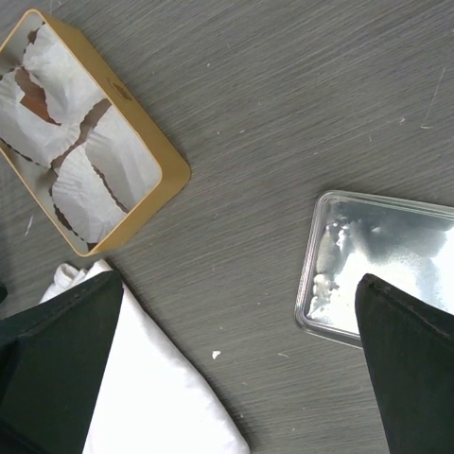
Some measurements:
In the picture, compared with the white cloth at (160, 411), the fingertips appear higher.
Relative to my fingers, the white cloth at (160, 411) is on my left.
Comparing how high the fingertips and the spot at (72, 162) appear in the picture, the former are lower.
